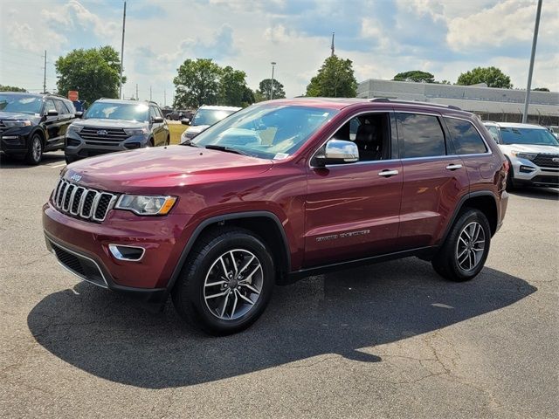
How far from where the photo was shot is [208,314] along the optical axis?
3.88 metres

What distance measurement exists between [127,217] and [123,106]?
10831 mm

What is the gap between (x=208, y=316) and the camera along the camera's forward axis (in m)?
3.88

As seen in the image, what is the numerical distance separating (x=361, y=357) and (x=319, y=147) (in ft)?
5.61

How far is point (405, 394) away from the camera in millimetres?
3406

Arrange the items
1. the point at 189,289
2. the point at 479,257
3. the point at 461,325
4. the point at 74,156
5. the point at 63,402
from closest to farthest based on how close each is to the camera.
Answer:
1. the point at 63,402
2. the point at 189,289
3. the point at 461,325
4. the point at 479,257
5. the point at 74,156

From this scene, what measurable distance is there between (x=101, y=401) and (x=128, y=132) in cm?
978

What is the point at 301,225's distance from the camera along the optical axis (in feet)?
14.1

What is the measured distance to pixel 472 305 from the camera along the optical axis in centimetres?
516

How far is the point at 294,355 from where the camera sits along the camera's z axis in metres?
3.83

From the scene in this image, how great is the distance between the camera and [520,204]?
1195 cm

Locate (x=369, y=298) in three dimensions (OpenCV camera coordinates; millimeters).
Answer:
(873, 856, 5156)

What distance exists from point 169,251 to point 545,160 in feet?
40.4

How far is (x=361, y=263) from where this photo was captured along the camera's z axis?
16.0 feet

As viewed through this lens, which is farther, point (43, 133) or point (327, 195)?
point (43, 133)

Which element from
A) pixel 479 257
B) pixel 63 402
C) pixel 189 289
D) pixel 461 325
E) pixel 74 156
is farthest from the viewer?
pixel 74 156

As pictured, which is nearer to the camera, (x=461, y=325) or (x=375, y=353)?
(x=375, y=353)

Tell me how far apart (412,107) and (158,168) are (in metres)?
2.71

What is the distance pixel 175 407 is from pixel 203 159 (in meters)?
1.94

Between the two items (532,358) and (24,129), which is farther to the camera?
(24,129)

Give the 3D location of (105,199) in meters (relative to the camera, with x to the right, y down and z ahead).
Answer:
(-1.21, -0.07, 3.70)

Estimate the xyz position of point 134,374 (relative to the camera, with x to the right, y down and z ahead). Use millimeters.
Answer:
(-922, 1055, 3404)

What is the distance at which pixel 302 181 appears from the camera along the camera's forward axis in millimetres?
4262
